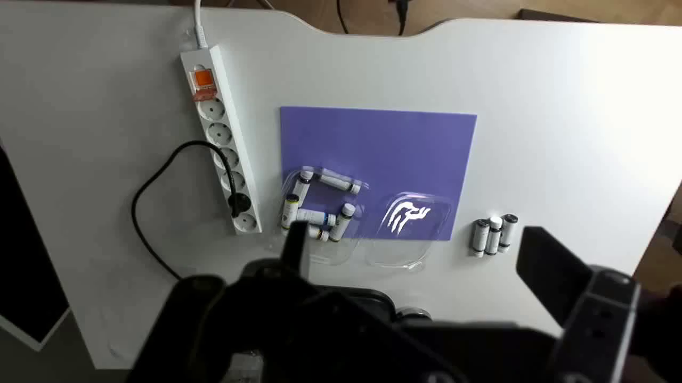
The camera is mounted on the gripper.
The surface at column 643, row 164 is how far from the camera, in cm? Tell me briefly. -> Approximately 70.4 centimetres.
The surface at column 39, row 166 is how far from the camera, in cm? Tell me briefly. -> Approximately 67.5 centimetres.
The surface at column 242, row 256 is how far from the camera, in cm? Tell me briefly. -> Approximately 78.3 centimetres.
The surface at column 286, row 265 is how far from the camera, in cm? Tell me briefly. -> Approximately 12.4 centimetres.
The surface at column 607, row 153 is how far from the camera, in cm? Tell me briefly. -> Approximately 69.2 centimetres.
The surface at column 293, row 218 is how far from the camera, in cm? Tell me briefly. -> Approximately 69.5 centimetres.
